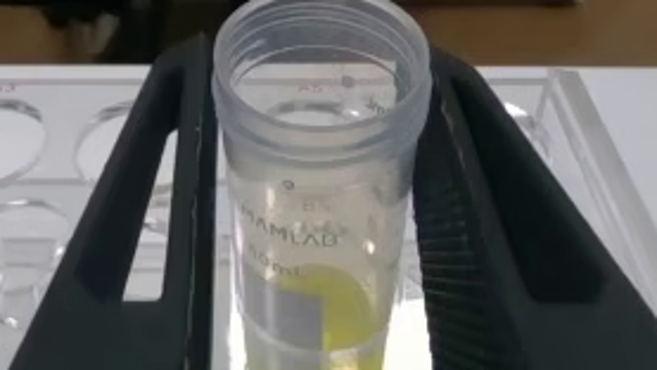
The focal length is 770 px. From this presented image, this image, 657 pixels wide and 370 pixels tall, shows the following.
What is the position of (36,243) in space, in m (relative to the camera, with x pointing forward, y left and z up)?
(0.220, 0.085, -0.017)

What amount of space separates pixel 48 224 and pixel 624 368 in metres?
0.183

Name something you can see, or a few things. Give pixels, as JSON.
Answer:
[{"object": "slim clear yellow-liquid test tube", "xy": [314, 226]}]

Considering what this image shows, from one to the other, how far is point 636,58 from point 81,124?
57.46 inches

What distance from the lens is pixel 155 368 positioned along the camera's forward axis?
79 millimetres

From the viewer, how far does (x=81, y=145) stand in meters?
0.255

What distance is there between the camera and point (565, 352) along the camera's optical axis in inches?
3.23

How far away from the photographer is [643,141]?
0.906ft

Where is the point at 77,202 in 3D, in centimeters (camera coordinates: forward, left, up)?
(23.2, 7.7, -0.5)

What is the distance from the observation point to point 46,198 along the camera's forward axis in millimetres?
234

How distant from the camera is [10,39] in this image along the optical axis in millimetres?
1490

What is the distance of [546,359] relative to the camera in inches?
3.21

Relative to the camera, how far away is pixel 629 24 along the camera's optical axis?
1618mm
